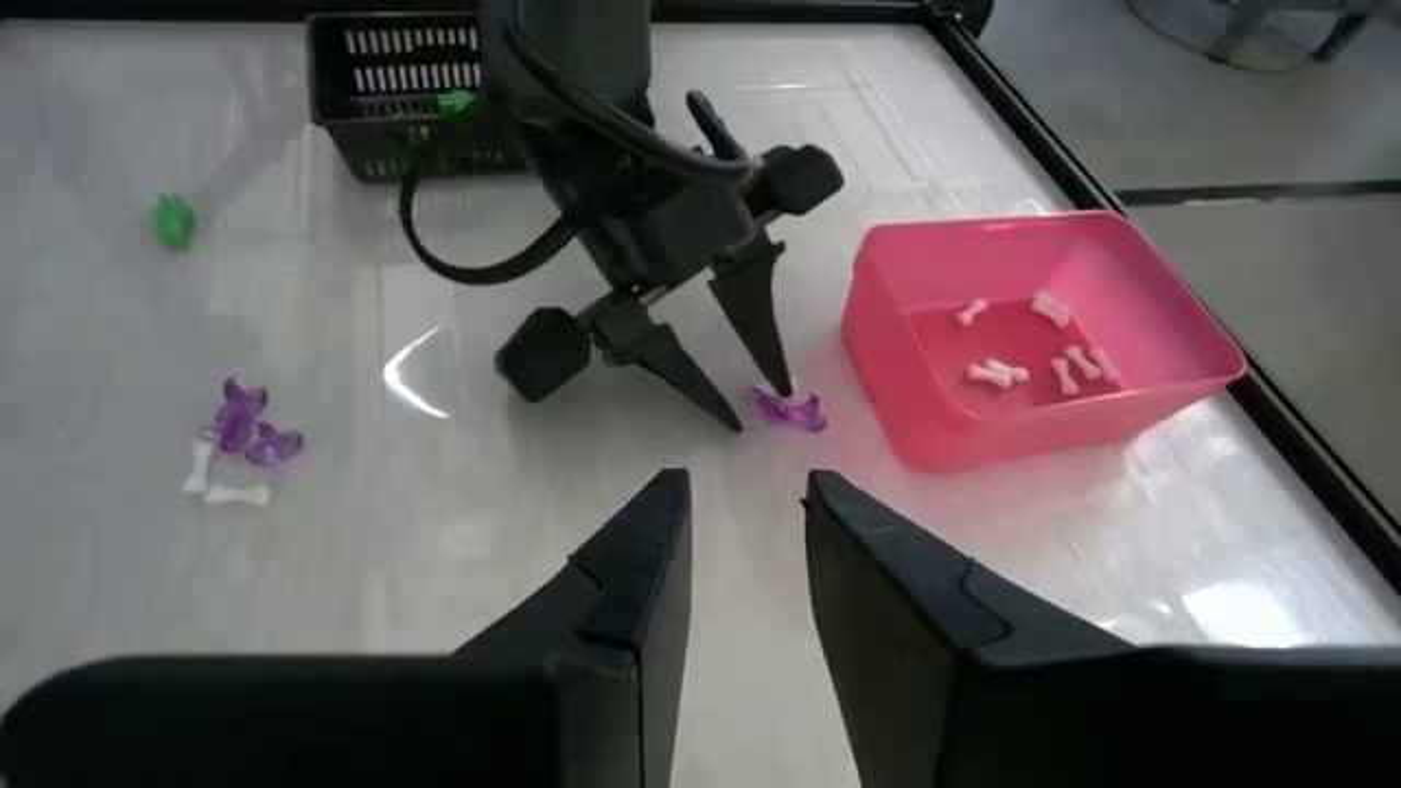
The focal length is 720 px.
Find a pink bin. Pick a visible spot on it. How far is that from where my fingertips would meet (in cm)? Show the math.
Where the fingertips would meet: at (765, 510), depth ~ 10.9 cm
Pink bin: at (1029, 360), depth ~ 43.3 cm
Forward = object depth - fingertip depth = 43.3 - 10.9 = 32.4 cm
Right of the fingertips ~ 19.3 cm
Down from the fingertips ~ -3.6 cm
Distance = sqrt(forward**2 + right**2 + down**2) = sqrt(32.4**2 + 19.3**2 + (-3.6)**2) = 37.9 cm
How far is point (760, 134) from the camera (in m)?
0.532
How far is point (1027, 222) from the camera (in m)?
0.414
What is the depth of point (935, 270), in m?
0.421
